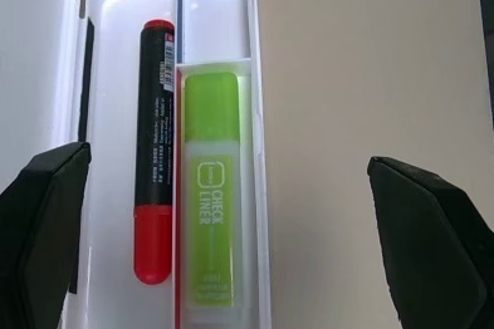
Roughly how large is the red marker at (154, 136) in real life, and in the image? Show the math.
Actual span ≈ 12.3 cm
Opposite edges: (152, 284), (157, 20)
Span in the image = sqrt((157 - 152)^2 + (284 - 20)^2) = 264 px
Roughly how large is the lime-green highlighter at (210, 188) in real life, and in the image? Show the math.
Actual span ≈ 11.0 cm
Opposite edges: (209, 73), (213, 322)
Span in the image = sqrt((213 - 209)^2 + (322 - 73)^2) = 249 px
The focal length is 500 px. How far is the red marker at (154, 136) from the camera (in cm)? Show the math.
Depth = focal length * actual span / span in the image = 500 * 12.3 / 264 = 23.3 cm
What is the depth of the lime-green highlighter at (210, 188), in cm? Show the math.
Depth = focal length * actual span / span in the image = 500 * 11.0 / 249 = 22.1 cm
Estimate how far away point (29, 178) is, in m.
0.100
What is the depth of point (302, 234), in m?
0.215
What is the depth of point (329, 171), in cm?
22.1
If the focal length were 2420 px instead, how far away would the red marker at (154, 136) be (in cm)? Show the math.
Depth = focal length * actual span / span in the image = 2420 * 12.3 / 264 = 112.8 cm
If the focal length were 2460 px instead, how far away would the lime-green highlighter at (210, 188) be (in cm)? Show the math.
Depth = focal length * actual span / span in the image = 2460 * 11.0 / 249 = 108.7 cm
